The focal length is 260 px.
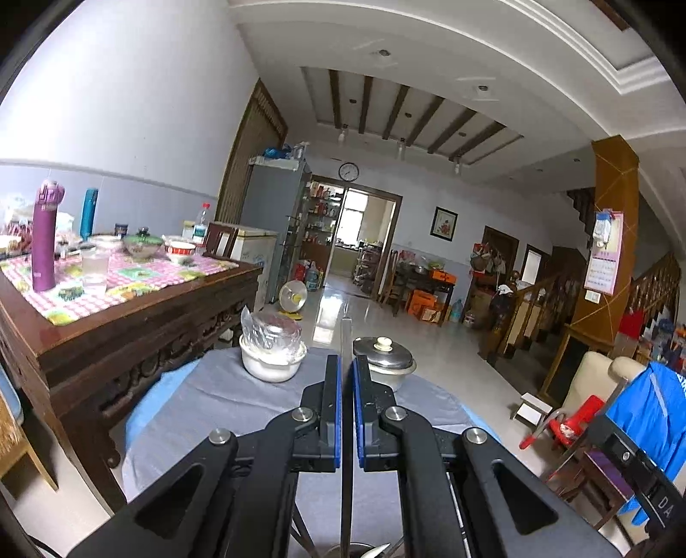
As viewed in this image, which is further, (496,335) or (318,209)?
(318,209)

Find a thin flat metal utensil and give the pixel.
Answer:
(346,339)

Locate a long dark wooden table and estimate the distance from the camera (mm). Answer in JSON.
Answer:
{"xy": [142, 313], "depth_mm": 382}

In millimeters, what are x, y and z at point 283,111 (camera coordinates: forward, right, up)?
(3104, -866, 2677)

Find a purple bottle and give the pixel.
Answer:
(46, 241)

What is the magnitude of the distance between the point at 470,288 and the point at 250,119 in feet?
15.59

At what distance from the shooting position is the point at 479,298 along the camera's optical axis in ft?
15.41

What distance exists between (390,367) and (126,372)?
24.54 inches

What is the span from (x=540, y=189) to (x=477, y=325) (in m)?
2.93

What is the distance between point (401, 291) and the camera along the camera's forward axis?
446.2 cm

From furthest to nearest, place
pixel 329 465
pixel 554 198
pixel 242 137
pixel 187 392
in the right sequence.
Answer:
pixel 554 198 → pixel 242 137 → pixel 187 392 → pixel 329 465

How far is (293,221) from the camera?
318.4cm

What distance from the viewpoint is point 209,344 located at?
2.425ft

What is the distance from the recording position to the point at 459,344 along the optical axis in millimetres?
3394

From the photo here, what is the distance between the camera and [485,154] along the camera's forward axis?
305.0 centimetres

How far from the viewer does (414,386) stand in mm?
792

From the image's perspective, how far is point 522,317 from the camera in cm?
281.8

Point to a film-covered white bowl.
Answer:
(272, 354)

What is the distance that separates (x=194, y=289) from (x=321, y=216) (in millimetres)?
4433

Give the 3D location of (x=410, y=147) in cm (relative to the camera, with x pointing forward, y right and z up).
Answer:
(367.1, 109.1, 237.7)

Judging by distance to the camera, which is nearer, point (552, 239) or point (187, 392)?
point (187, 392)
